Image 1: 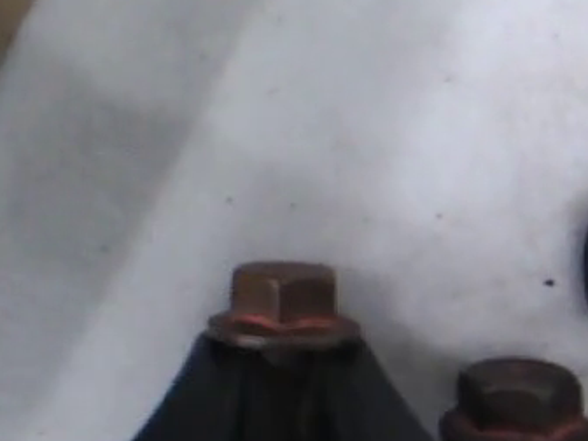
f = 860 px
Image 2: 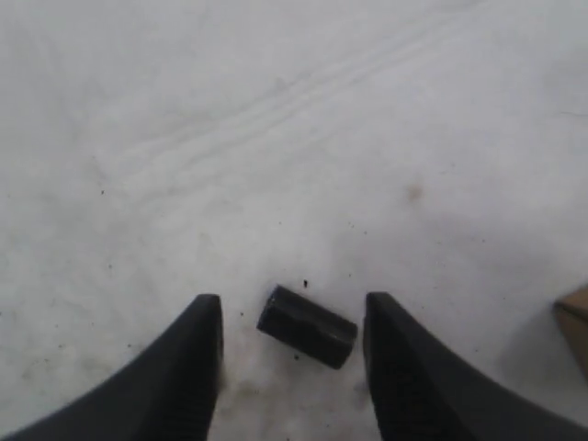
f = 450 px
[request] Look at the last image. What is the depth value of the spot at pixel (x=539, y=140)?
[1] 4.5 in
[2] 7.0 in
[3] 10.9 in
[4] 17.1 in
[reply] 2
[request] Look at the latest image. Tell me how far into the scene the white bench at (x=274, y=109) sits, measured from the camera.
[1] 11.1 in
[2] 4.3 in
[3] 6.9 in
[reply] 3
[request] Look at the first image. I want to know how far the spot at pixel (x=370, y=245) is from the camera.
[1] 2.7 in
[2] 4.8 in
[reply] 2
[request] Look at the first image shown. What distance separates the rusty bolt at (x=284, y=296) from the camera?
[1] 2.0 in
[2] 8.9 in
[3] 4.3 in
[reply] 3
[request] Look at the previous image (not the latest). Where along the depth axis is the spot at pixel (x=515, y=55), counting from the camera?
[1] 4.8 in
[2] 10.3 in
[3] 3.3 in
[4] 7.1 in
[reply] 1
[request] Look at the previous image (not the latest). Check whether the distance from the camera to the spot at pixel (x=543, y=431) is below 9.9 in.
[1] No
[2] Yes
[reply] 2
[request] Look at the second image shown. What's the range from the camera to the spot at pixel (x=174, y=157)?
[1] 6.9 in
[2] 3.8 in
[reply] 1
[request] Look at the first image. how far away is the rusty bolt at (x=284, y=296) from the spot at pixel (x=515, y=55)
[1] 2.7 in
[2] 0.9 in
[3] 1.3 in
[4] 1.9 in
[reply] 4
